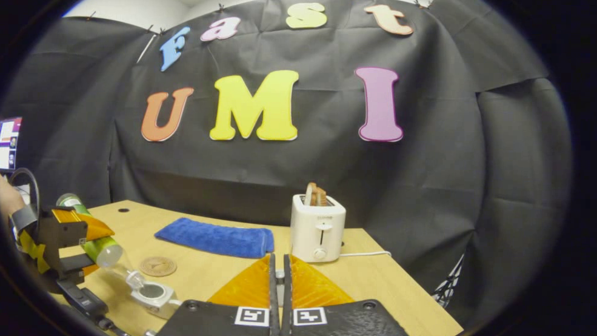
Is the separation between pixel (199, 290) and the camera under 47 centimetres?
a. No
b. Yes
b
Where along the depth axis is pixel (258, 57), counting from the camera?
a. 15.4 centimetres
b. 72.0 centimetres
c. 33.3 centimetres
b
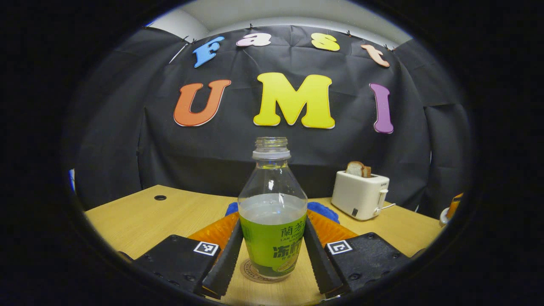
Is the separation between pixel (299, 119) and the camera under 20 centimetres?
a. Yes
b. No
b
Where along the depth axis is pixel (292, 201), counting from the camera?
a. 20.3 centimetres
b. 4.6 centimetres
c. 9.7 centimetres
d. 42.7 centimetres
c
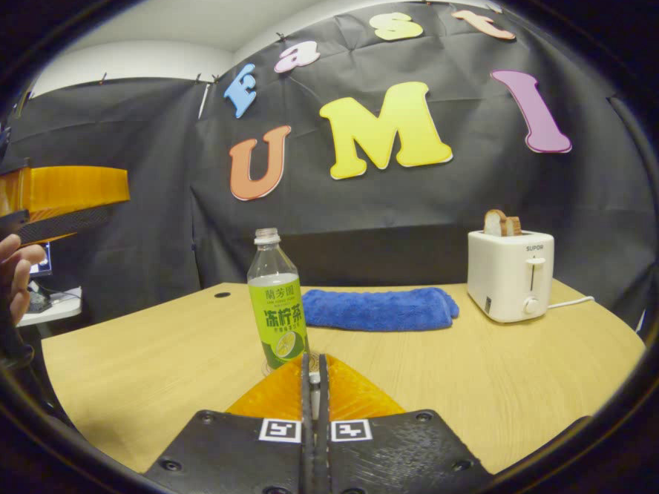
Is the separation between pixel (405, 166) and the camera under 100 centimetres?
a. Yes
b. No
a
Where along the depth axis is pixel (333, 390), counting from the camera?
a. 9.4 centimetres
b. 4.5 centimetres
a
